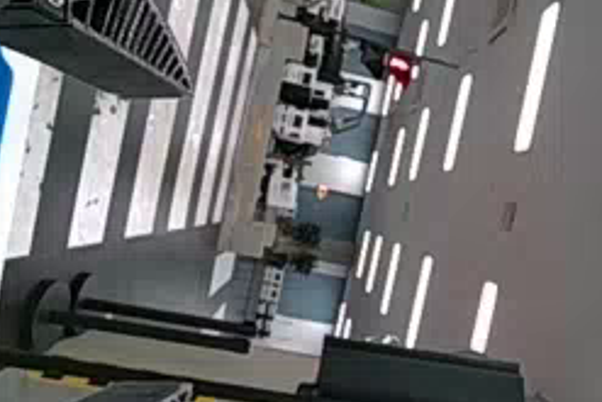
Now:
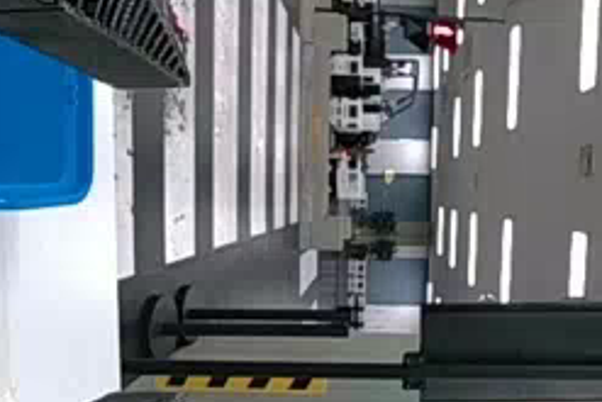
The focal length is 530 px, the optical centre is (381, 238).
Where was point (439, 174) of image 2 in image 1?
[372, 198]
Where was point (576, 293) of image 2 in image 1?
[478, 343]
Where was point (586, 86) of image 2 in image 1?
[520, 147]
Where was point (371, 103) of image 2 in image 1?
[317, 117]
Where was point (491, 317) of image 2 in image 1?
[391, 361]
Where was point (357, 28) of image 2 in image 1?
[317, 41]
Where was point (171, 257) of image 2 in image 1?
[75, 241]
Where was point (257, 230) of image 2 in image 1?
[175, 225]
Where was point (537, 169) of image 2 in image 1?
[464, 214]
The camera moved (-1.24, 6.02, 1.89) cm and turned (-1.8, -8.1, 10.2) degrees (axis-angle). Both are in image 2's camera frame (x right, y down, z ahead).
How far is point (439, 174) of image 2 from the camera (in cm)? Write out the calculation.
In image 1: (372, 198)
Lens distortion: small
Corrected for the turn = (372, 198) rotated by (1.8, 8.1, -10.2) degrees = (438, 176)
Disparity in y = 176 - 174 = 2 px, too small to triangulate
Depth by eye ≈ 1034.2 cm
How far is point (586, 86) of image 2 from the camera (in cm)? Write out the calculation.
In image 1: (520, 147)
Lens distortion: small
Corrected for the turn = (520, 147) rotated by (1.8, 8.1, -10.2) degrees = (583, 94)
Disparity in y = 94 - 86 = 8 px, too small to triangulate
Depth by eye ≈ 416.8 cm
